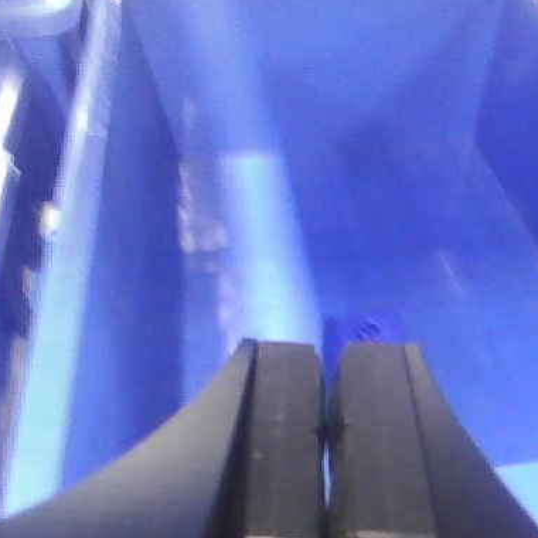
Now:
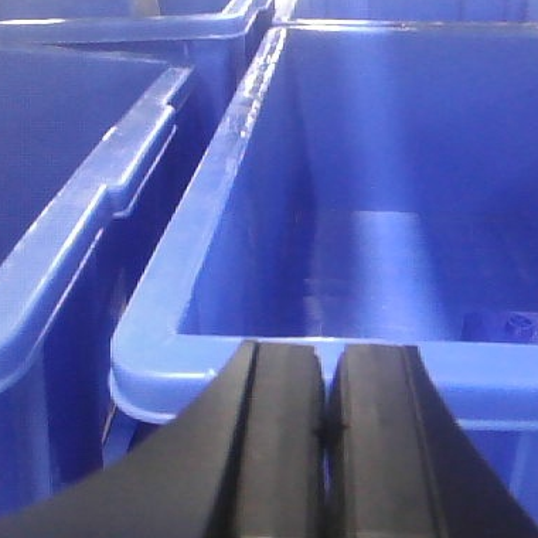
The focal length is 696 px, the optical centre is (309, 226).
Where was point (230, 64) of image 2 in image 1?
[65, 52]
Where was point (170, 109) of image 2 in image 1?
[9, 158]
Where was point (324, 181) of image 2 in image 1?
[186, 133]
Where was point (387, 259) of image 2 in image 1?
[255, 216]
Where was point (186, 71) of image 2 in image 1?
[18, 82]
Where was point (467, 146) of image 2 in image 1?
[323, 87]
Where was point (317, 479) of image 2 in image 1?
on the gripper
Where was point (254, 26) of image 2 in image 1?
out of view
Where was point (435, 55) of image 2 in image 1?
[282, 2]
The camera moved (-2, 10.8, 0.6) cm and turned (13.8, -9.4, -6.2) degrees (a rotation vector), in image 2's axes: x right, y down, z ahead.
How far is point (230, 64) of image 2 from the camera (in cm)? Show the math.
In image 1: (65, 52)
Lens distortion: small
With the camera's turn undone = (65, 52) rotated by (-13.8, 9.4, 6.2) degrees = (203, 209)
Shift in y = 209 - 64 = 145 px
Pixels from centre = 209 - 226 = -17 px
Depth = (focal length * move down - pixels from centre * move ahead) / shift = (696 * 10.8 - (-17) * 0.6) / 145 = (7516.8 - (-10.2)) / 145 = 7527 / 145 = 51.9 cm
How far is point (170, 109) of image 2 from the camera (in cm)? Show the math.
In image 1: (9, 158)
Lens distortion: small
With the camera's turn undone = (9, 158) rotated by (-13.8, 9.4, 6.2) degrees = (136, 301)
Shift in y = 301 - 109 = 192 px
Pixels from centre = 301 - 226 = 75 px
Depth = (focal length * move down - pixels from centre * move ahead) / shift = (696 * 10.8 - 75 * 0.6) / 192 = (7516.8 - 45) / 192 = 7471.8 / 192 = 38.9 cm
